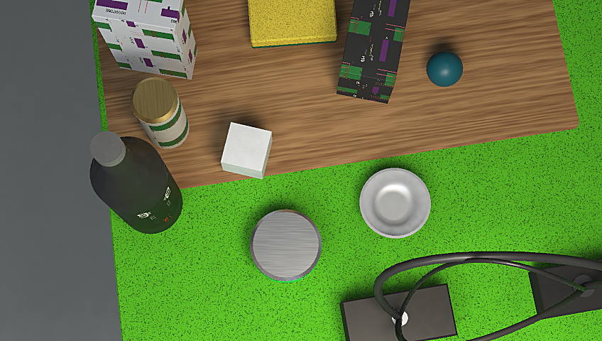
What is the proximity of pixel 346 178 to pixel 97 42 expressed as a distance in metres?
0.357

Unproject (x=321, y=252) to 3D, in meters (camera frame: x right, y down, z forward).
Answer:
(0.024, 0.096, 1.154)

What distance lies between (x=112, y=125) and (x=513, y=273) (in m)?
0.521

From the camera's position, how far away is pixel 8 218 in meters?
2.142

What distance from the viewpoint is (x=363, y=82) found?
115.5 cm

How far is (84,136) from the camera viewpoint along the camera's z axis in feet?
7.158

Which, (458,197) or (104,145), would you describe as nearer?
(104,145)

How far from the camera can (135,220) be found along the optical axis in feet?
3.550

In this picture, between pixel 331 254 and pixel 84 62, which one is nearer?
pixel 331 254

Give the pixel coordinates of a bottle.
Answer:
(134,182)

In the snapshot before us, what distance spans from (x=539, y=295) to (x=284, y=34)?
0.438 m

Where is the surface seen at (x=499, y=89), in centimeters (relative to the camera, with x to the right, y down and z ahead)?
(24.8, -10.2, 122.8)

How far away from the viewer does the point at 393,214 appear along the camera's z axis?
1.191 meters

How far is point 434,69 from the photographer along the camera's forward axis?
3.911 ft

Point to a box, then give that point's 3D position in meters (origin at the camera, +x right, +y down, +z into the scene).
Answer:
[148, 35], at (-0.168, -0.148, 1.083)

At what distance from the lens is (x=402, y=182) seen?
1.193 metres

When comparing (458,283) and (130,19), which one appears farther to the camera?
(458,283)

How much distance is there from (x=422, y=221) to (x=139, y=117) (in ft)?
1.163

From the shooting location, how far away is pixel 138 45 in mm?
1125
